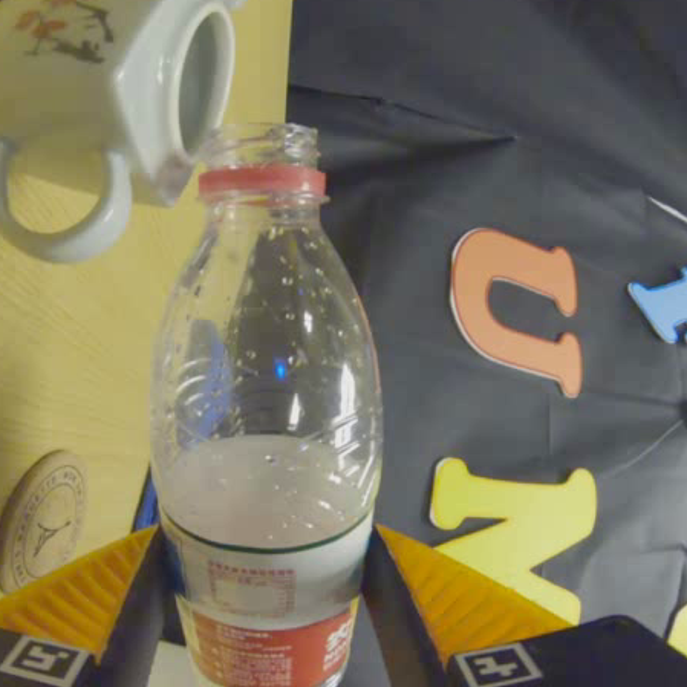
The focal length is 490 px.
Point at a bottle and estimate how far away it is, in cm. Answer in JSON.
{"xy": [268, 381], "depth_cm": 9.9}
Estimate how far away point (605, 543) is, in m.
0.571
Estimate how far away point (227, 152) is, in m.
0.106
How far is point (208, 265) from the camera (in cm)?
10.6
